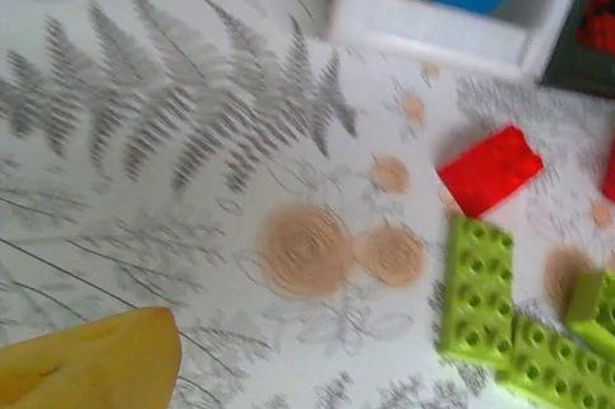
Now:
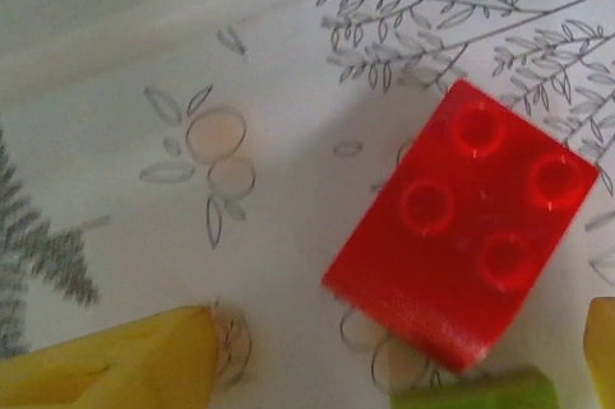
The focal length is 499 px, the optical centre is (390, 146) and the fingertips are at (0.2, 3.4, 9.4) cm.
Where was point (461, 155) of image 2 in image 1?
[510, 144]
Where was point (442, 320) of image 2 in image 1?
[490, 185]
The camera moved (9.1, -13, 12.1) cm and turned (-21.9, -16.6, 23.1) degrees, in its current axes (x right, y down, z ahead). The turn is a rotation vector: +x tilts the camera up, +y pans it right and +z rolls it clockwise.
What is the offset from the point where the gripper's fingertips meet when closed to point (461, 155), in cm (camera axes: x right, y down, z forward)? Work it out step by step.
Same point in image 1: (510, 144)
Lens distortion: small
With the camera's turn undone = (510, 144) rotated by (21.9, 16.6, -23.1) degrees = (642, -161)
Disparity in y = -161 - 155 = -316 px
Pixels from centre = -161 - 146 = -307 px
Depth = (focal length * move down - pixels from centre * move ahead) / disparity = (499 * (-13) - (-307) * 12.1) / (-316) = (-6487 - (-3714.7)) / (-316) = -2772.3 / (-316) = 8.8 cm
Right of the camera = (x - centre x) * depth / focal length = (461 - 390) * 8.8 / 499 = 1.3 cm
Down from the camera = (y - centre y) * depth / focal length = (155 - 146) * 8.8 / 499 = 0.2 cm
Offset = (right, down, depth) - fingertips = (1.3, 0.2, 8.8) - (0.2, 3.4, 9.4) = (1.1, -3.2, -0.6) cm
Between the fingers? no
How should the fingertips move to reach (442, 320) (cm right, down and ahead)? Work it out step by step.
Same point in image 1: (490, 185)
Lens distortion: small
With the camera's turn undone = (490, 185) rotated by (21.9, 16.6, -23.1) degrees = (631, -98)
Disparity in y = -98 - 320 = -418 px
Pixels from centre = -98 - 146 = -244 px
Depth = (focal length * move down - pixels from centre * move ahead) / disparity = (499 * (-13) - (-244) * 12.1) / (-418) = (-6487 - (-2952.4)) / (-418) = -3534.6 / (-418) = 8.5 cm
Right of the camera = (x - centre x) * depth / focal length = (442 - 390) * 8.5 / 499 = 0.9 cm
Down from the camera = (y - centre y) * depth / focal length = (320 - 146) * 8.5 / 499 = 3.0 cm
Offset = (right, down, depth) - fingertips = (0.9, 3.0, 8.5) - (0.2, 3.4, 9.4) = (0.7, -0.4, -0.9) cm
Between the fingers? yes
